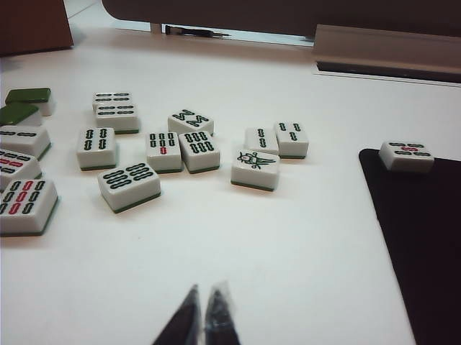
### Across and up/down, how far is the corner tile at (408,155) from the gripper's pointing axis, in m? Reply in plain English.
Aligning the claw with the corner tile at (408,155) in the tool frame takes 0.182 meters to the right and 0.067 meters down.

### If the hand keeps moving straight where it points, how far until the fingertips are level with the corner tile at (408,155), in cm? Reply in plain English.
Projected onto the approach axis, the distance from the fingertips to the corner tile at (408,155) comes to 23.9 centimeters.

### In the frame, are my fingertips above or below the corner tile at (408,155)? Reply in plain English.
In the frame, the fingertips are below the corner tile at (408,155).

